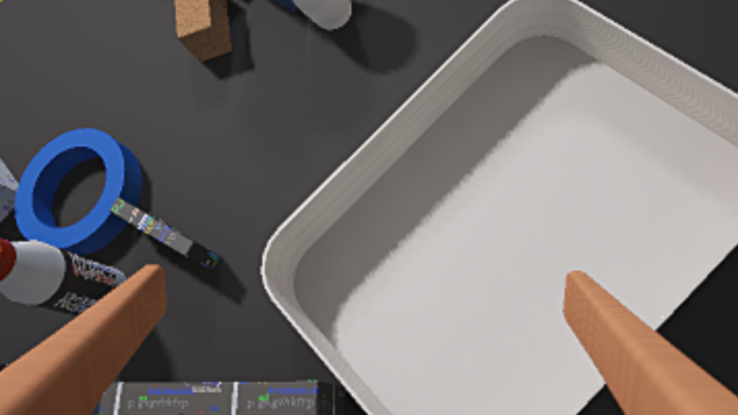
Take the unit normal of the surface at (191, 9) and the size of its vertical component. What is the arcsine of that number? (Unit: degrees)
roughly 90 deg

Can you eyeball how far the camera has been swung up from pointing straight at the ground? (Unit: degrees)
roughly 25 deg

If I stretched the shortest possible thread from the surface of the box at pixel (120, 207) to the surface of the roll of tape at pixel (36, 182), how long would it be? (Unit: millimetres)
roughly 13 mm

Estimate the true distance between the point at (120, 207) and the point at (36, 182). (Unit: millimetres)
roughly 117 mm

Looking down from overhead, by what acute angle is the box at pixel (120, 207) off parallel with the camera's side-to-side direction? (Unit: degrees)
roughly 30 deg

